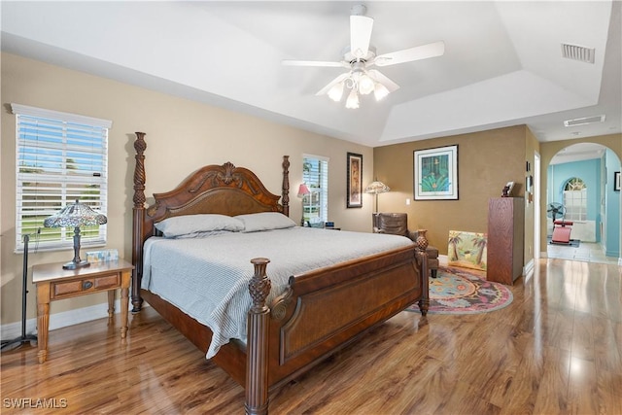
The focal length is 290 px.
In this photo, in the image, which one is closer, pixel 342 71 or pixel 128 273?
pixel 128 273

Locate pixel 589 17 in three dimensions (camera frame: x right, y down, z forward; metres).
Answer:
(2.16, -1.48, 2.23)

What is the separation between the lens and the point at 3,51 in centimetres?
251

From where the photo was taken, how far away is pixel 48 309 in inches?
86.1

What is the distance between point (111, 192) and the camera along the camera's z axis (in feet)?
10.2

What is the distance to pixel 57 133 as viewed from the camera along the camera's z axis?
278 cm

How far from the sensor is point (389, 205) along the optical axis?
656 cm

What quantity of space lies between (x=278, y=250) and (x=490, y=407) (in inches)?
66.7

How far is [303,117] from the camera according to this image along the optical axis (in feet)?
14.7

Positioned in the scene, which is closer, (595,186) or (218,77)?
(218,77)

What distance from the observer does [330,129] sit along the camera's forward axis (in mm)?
5098

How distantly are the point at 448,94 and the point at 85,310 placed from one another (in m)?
5.72

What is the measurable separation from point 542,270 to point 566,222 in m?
4.81

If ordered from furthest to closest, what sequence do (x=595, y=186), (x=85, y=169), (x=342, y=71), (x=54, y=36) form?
(x=595, y=186)
(x=342, y=71)
(x=85, y=169)
(x=54, y=36)

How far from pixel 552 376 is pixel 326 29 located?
356cm

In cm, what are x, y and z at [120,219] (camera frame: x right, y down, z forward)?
(-210, 13, 316)

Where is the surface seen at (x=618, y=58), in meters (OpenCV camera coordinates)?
(2.90, -1.40, 2.71)

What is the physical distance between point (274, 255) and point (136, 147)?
7.04 ft

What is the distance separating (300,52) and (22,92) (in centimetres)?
277

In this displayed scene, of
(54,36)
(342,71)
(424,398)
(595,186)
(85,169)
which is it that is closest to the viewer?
(424,398)

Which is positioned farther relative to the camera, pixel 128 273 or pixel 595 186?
pixel 595 186

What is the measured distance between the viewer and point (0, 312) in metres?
2.51

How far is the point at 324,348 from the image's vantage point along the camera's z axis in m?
1.94
